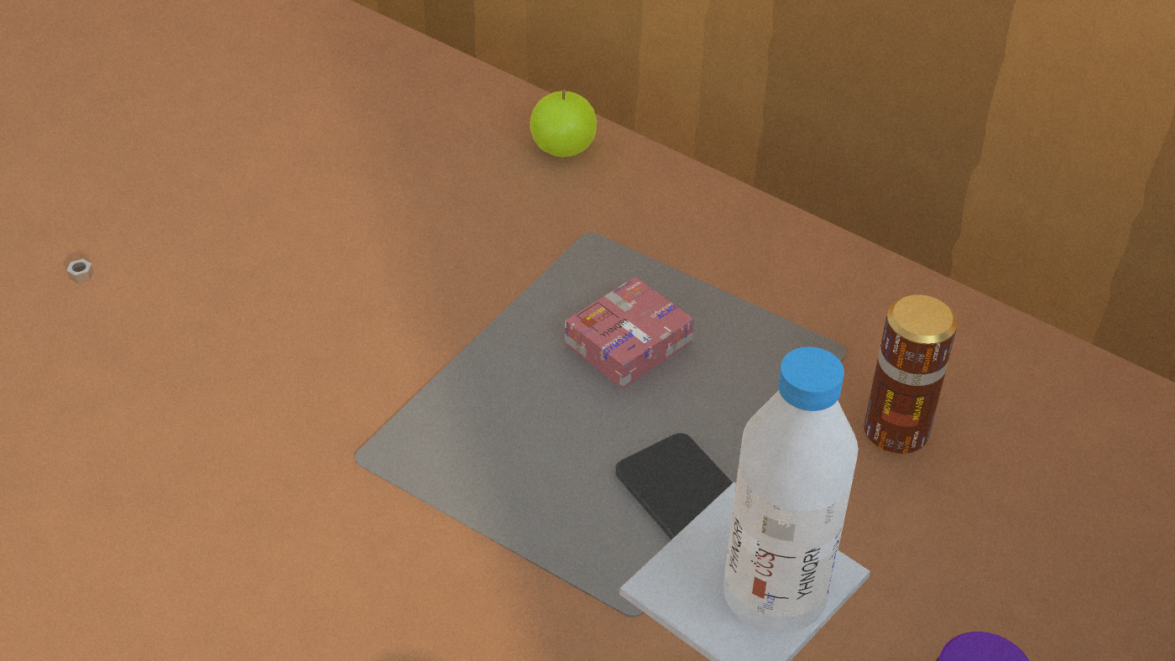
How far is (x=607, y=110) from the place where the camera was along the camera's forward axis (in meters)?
1.823

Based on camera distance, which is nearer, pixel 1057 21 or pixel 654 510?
pixel 654 510

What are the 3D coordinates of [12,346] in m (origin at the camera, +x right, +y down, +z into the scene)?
(-0.491, 0.013, 1.335)

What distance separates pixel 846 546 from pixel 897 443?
0.105m

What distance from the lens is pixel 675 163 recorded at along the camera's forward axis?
5.015 feet

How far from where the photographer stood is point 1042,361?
4.401 feet

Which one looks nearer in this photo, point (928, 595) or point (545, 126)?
point (928, 595)

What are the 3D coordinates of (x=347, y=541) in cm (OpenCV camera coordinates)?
(-18.3, 16.1, 119.2)

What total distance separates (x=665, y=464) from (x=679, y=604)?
1.262ft

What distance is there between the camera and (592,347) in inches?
51.67

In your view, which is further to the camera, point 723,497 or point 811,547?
point 723,497

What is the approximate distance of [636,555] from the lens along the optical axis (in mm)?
1184

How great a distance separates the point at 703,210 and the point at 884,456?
33.1 centimetres

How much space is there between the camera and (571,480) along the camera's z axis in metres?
1.236

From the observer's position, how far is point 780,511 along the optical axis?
0.774 meters

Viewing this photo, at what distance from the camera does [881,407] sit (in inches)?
48.61

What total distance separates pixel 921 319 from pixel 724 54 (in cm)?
56.6
